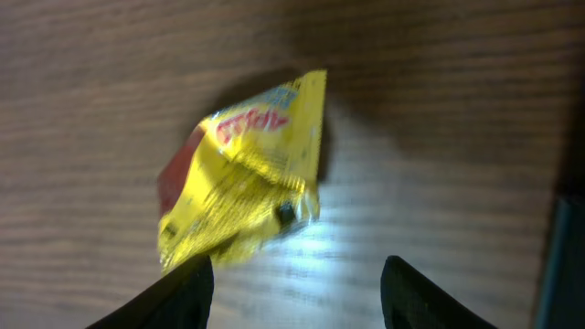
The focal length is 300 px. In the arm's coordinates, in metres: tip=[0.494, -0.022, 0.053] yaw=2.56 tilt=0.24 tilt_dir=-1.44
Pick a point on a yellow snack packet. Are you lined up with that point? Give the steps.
Yellow snack packet: at (239, 195)
Where the gripper would land: (307, 214)
Error right in the picture ≈ -0.028 m
Error up in the picture ≈ 0.012 m
Picture right, in the arm's axes = (cos(yaw), sin(yaw)) = (cos(2.56), sin(2.56)) = (-0.836, 0.549)
Picture up, in the arm's axes = (-sin(yaw), cos(yaw)) = (-0.549, -0.836)
Move = error right × picture right + error up × picture up = -0.028 × (-0.836, 0.549) + 0.012 × (-0.549, -0.836) = (0.017, -0.025) m
Goal = tip + move = (0.494, -0.022) + (0.017, -0.025) = (0.511, -0.047) m
Distance to move = √(0.017² + (-0.025)²) = 0.030 m
Lined up (within 0.02 m)? 0.030 ≥ 0.02, so no
